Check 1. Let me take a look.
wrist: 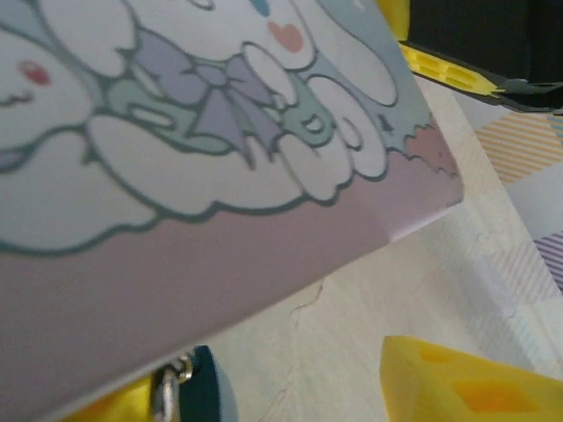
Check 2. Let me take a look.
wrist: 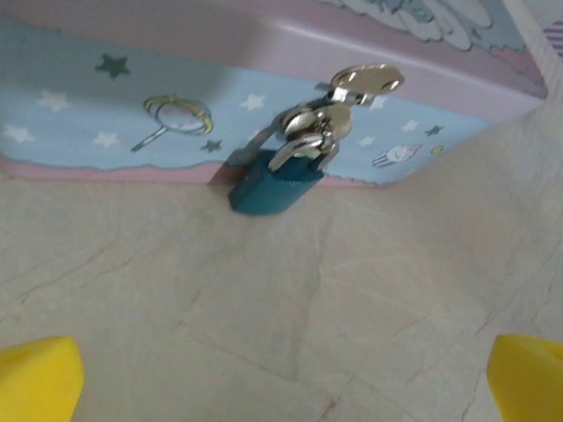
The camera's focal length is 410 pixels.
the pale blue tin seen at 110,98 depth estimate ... 9cm
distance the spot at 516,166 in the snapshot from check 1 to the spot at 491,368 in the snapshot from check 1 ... 58cm
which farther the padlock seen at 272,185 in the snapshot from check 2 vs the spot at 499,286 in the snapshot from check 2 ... The spot at 499,286 in the snapshot from check 2
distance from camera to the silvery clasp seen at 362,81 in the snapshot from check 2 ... 10cm
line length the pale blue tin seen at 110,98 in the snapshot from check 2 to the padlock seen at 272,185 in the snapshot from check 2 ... 6cm
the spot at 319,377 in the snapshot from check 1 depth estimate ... 15cm
